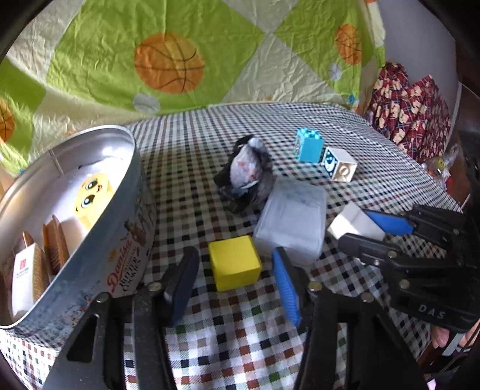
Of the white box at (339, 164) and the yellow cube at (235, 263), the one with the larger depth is the white box.
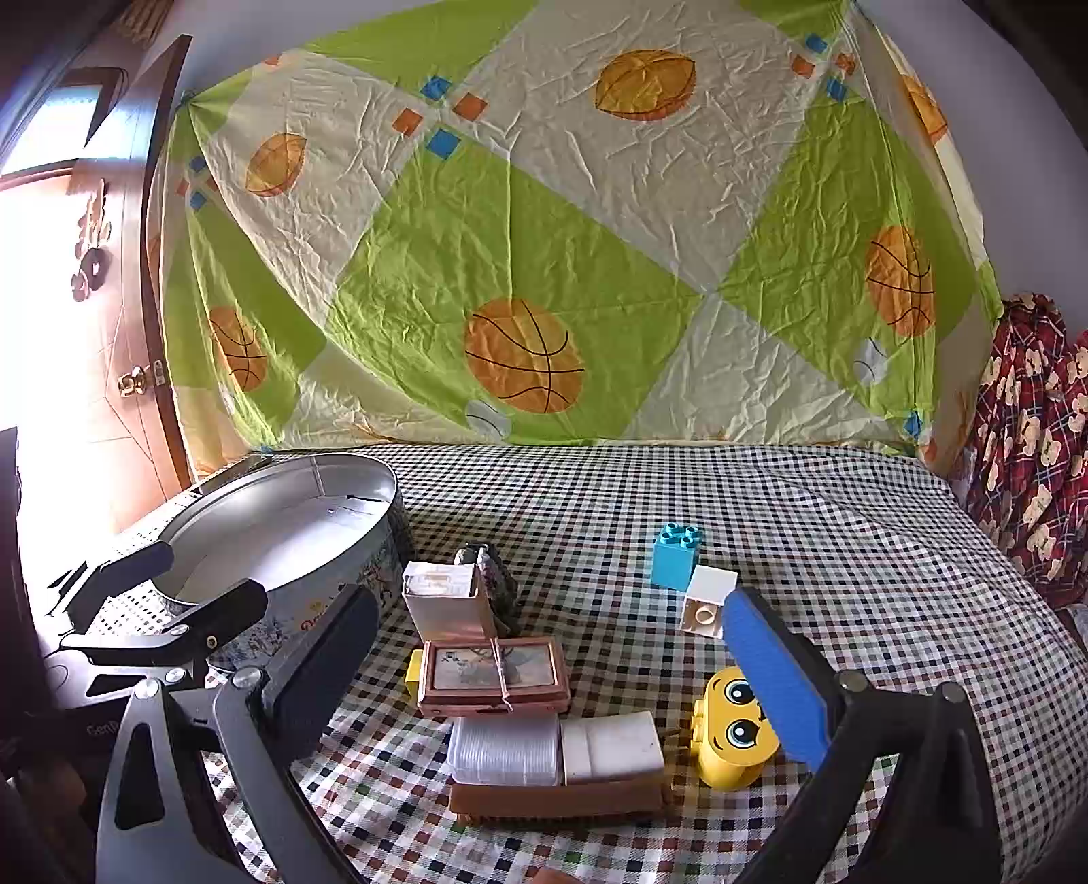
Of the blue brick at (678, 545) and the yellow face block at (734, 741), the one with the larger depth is the blue brick.
